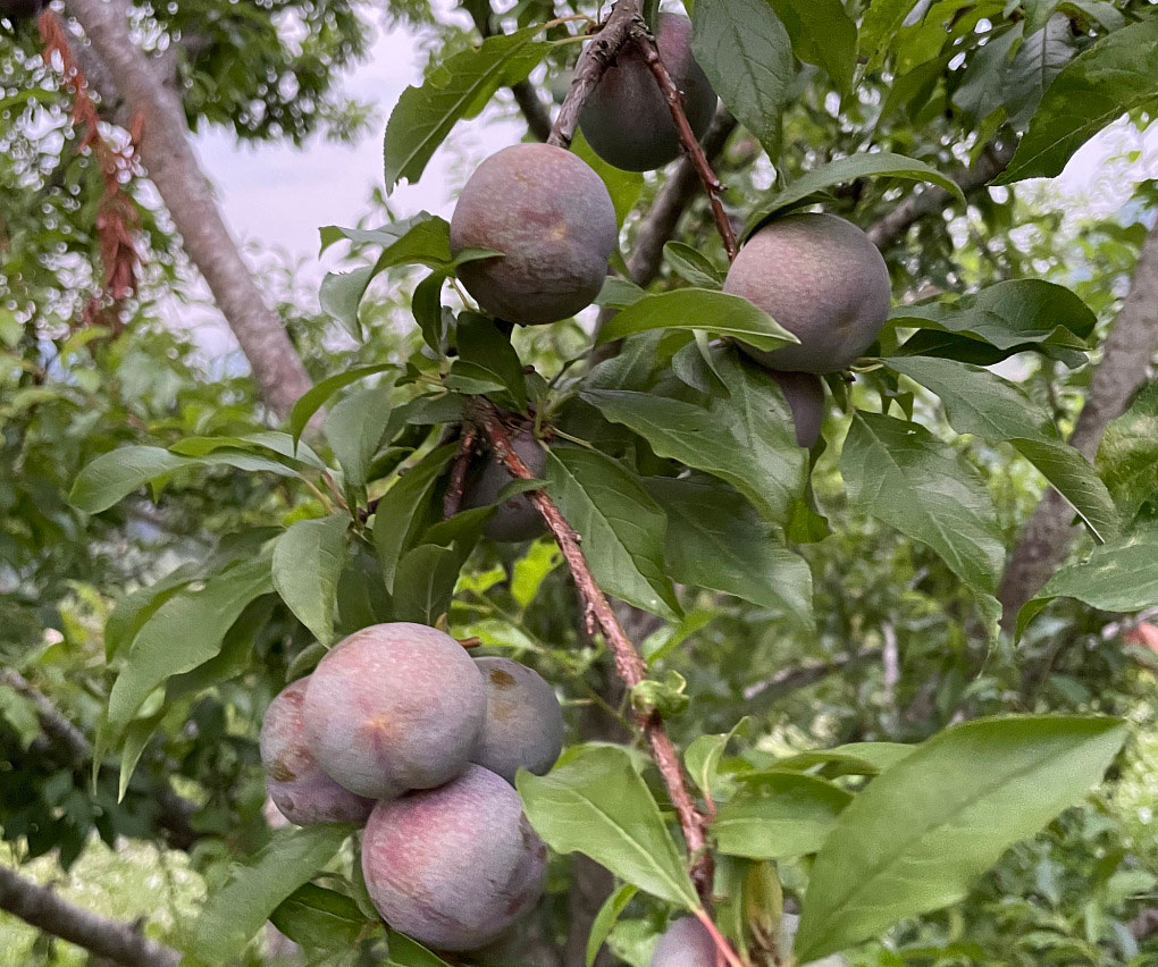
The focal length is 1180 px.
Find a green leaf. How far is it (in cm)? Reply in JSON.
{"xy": [1020, 429], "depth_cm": 32.5}
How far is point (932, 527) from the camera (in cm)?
31.6
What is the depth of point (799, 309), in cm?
31.6
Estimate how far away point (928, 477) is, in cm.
32.8
